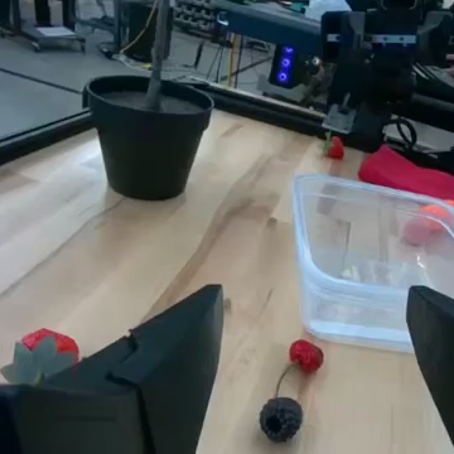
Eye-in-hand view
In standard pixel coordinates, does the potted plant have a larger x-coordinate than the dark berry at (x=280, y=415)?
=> no
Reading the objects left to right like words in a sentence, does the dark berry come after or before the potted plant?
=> after
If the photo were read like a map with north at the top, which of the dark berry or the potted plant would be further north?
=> the potted plant
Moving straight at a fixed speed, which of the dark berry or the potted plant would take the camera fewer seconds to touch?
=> the dark berry
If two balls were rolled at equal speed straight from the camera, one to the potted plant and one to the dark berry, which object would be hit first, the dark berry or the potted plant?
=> the dark berry
